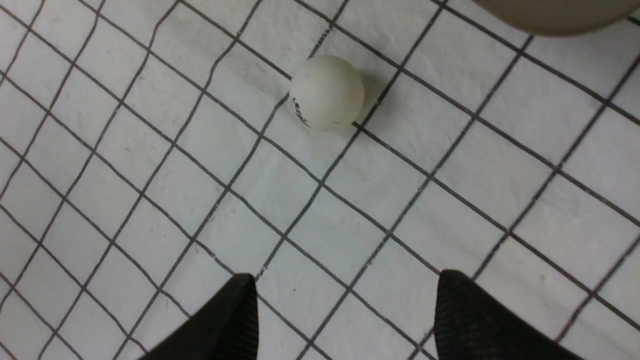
- Next, the distance between pixel (x=290, y=149) and pixel (x=373, y=339). In millimetres, please. Roughly is fine. Return JSON.
- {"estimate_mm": 118}
- What's the camera depth reading for pixel (x=102, y=41)? In millimetres, please. Roughly is fine. Return JSON.
- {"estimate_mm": 298}
- Give me the depth of pixel (x=609, y=314). In millimetres, please. Roughly is fine. Return JSON.
- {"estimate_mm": 225}
- Check whether the distance from the camera to pixel (x=266, y=145) exceeds 400 mm. Return JSON.
- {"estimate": false}
